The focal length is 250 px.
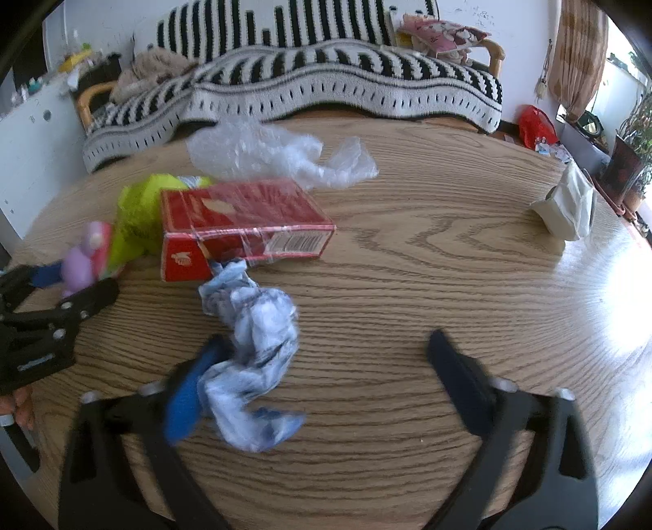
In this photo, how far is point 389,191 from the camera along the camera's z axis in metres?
0.184

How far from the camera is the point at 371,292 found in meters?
0.134

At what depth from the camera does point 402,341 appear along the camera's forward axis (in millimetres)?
117

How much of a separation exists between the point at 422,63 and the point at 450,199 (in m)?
0.739

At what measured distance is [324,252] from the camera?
0.495 feet

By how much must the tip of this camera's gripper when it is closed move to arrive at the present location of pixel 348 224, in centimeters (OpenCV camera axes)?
(1.3, -6.5, 3.5)

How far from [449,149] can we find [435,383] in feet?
0.801

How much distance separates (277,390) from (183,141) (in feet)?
1.100

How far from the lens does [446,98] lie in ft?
2.016

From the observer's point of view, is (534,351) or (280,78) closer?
(534,351)

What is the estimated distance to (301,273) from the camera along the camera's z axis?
0.467ft

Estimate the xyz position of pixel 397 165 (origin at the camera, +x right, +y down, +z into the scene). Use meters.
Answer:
(0.063, -0.092, 0.207)

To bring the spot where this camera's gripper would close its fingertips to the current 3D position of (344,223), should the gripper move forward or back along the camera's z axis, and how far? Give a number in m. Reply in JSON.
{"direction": "forward", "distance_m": 0.035}

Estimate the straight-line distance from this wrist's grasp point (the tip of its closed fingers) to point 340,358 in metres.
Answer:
0.018

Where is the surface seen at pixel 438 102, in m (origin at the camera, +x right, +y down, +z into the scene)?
(0.364, -0.542, 0.632)

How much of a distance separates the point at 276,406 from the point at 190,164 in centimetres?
25.3

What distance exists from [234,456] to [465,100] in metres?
0.990

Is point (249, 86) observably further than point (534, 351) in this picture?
Yes

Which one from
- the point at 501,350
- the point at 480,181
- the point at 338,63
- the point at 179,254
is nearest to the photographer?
the point at 179,254

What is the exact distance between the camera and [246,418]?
0.261 ft

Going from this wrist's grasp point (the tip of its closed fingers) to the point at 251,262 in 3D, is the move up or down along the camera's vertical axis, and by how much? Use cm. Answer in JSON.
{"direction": "up", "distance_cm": 3.9}

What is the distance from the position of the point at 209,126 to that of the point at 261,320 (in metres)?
0.762

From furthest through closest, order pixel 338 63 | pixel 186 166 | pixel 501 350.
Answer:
pixel 338 63 > pixel 186 166 > pixel 501 350

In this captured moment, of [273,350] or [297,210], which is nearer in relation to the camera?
[273,350]

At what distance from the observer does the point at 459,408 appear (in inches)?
2.88

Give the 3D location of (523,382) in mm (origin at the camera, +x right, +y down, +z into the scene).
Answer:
(108, 63, 96)

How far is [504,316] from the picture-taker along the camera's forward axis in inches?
4.76
